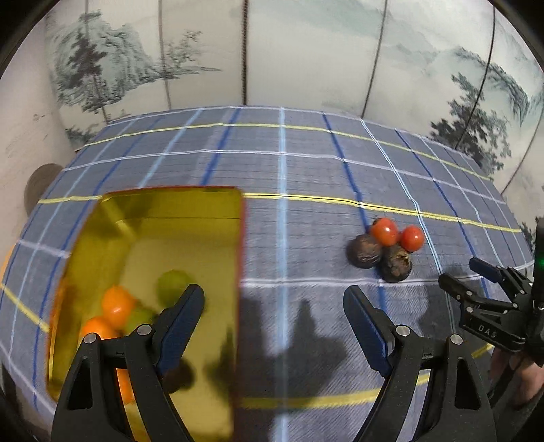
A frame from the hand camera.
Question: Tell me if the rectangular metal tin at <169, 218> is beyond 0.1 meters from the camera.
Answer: Yep

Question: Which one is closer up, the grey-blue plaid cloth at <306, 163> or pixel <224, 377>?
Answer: Pixel <224, 377>

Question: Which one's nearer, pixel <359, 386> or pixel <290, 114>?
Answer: Pixel <359, 386>

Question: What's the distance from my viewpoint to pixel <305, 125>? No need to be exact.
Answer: 0.40 meters

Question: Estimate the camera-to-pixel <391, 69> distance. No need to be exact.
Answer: 0.53 meters

